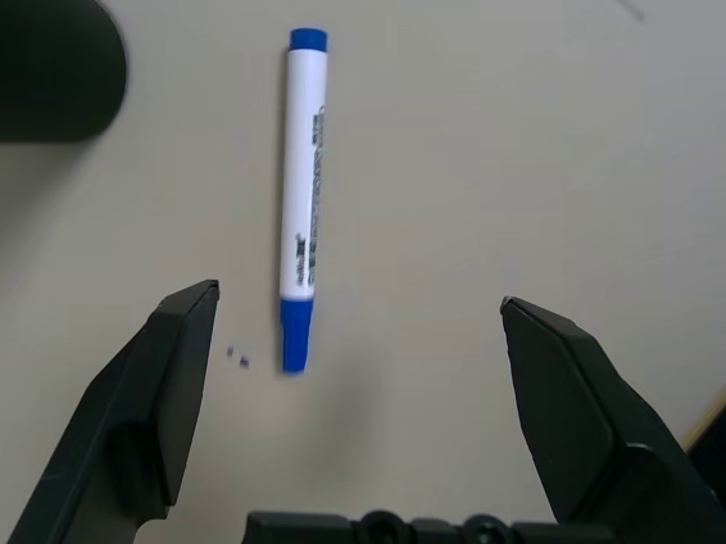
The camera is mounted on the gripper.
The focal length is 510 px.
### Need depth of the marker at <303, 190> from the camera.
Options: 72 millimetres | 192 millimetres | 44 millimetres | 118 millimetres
192 millimetres

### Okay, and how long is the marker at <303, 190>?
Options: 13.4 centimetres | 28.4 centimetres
13.4 centimetres

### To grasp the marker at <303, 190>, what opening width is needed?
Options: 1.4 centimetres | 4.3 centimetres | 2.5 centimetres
1.4 centimetres

